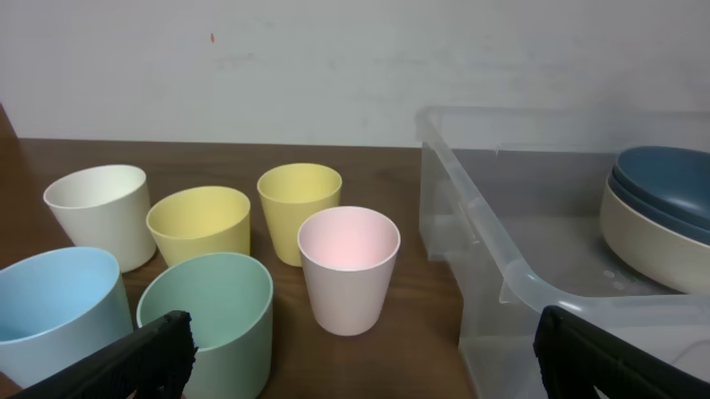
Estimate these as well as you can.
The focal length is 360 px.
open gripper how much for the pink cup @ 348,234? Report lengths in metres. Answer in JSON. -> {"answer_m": 0.064}
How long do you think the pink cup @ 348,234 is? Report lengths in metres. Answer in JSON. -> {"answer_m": 0.099}
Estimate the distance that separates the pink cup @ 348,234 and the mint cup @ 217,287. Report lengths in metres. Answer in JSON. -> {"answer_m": 0.109}
